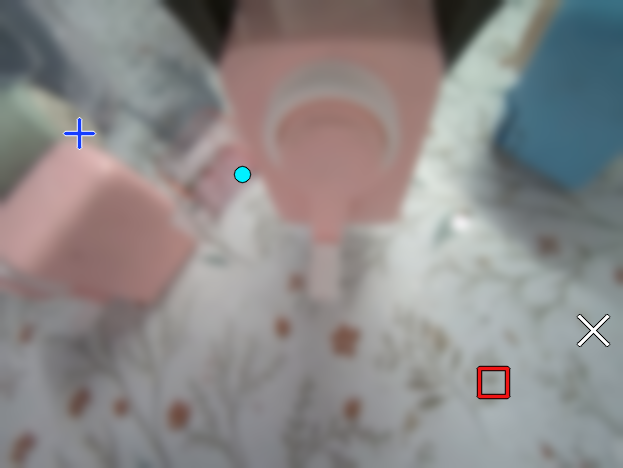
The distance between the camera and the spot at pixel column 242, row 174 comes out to twenty-two centimetres.
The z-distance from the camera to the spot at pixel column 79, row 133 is eighteen centimetres.
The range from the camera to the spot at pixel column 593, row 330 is twelve centimetres.
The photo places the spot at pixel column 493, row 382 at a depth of twelve centimetres.
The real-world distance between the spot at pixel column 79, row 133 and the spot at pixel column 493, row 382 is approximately twenty-eight centimetres.
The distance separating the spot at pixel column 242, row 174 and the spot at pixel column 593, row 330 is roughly twenty-three centimetres.
